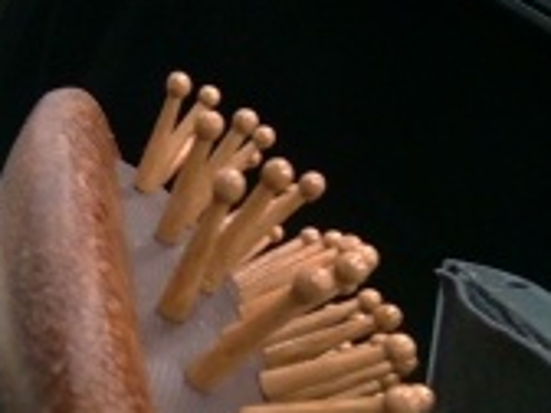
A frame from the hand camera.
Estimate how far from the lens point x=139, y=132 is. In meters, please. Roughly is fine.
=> Approx. 1.45 m.
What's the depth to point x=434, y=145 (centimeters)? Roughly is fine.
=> Approx. 117 cm.
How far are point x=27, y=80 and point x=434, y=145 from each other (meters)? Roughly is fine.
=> Approx. 0.81 m.
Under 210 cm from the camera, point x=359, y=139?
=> Yes.
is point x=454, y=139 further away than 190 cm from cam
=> No.
